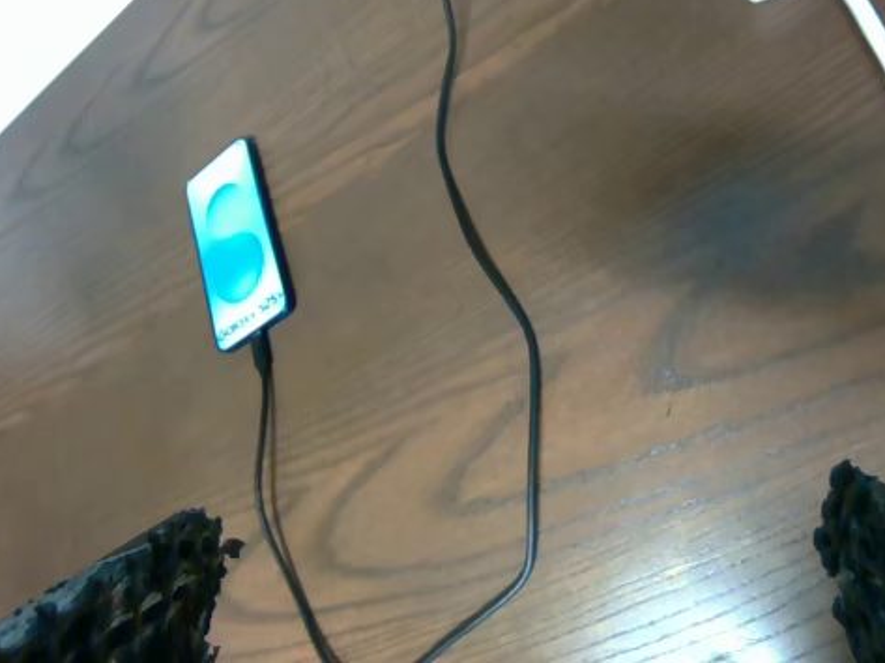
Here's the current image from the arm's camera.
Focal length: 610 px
Determine whether the phone @ (x=236, y=240) is within 96 cm of the end-effector fingertips. True or false?
true
